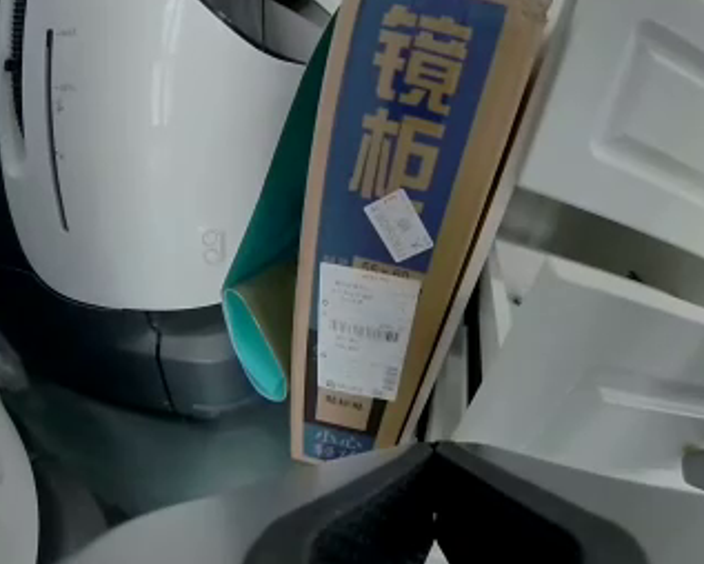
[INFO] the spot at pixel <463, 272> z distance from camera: 31.6 cm
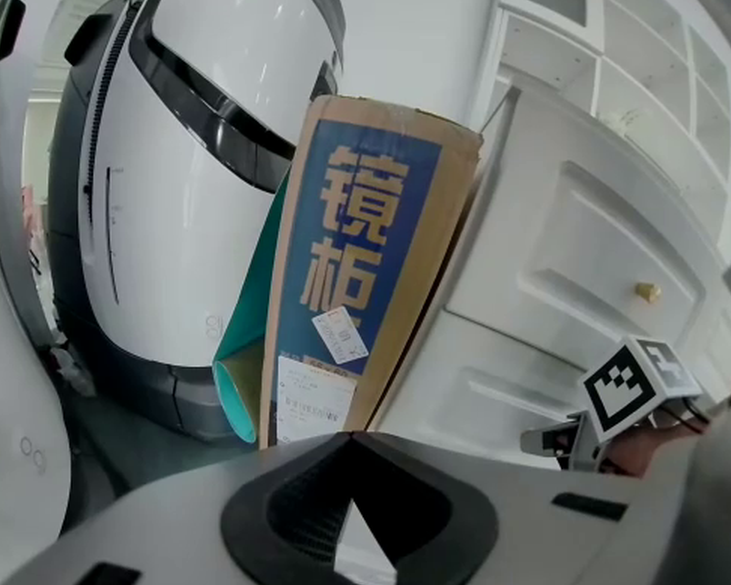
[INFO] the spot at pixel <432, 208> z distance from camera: 18.1 cm
